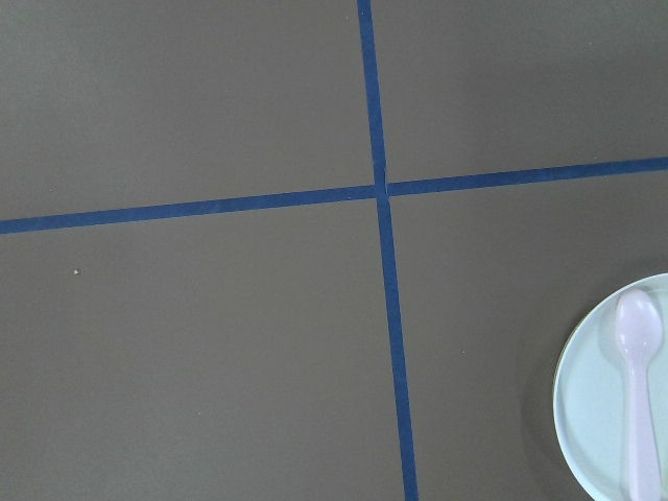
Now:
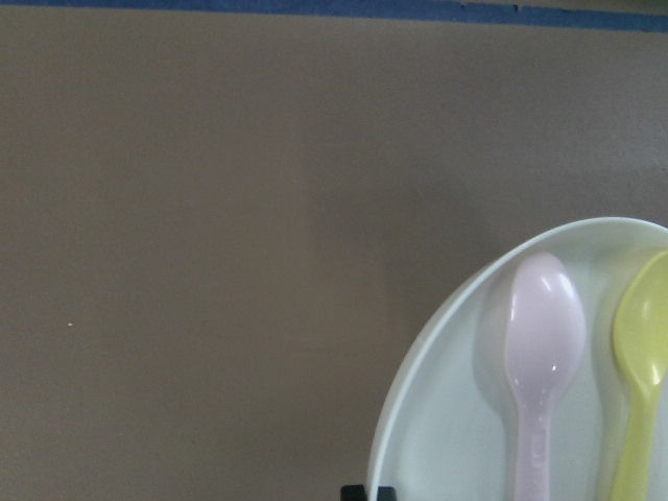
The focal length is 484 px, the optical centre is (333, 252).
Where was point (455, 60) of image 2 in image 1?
out of view
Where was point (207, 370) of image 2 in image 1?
[529, 383]
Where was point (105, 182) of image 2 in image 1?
[478, 275]
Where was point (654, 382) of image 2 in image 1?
out of view
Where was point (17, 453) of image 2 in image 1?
[430, 418]
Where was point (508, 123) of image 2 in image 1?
out of view
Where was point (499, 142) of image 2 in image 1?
out of view
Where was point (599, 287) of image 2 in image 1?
out of view
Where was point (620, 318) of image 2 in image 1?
out of view
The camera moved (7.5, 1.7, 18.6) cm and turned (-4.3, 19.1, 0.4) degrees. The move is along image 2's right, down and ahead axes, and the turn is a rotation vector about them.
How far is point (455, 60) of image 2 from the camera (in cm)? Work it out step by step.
Match in image 1: out of view, so can't triangulate
Depth ≈ 23.9 cm
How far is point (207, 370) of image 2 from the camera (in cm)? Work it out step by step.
Match in image 1: (529, 383)
Lens distortion: small
With the camera's turn undone = (529, 383) rotated by (4.3, -19.1, -0.4) degrees = (357, 336)
Shift in x = 357 − 207 = 150 px
Pixels from centre = 357 − 333 = 24 px
Depth = (focal length × move right − pixels from centre × move ahead) / shift = (484 × 7.5 − 24 × 18.6) / 150 = (3630 − 446.4) / 150 = 3183.6 / 150 = 21.2 cm
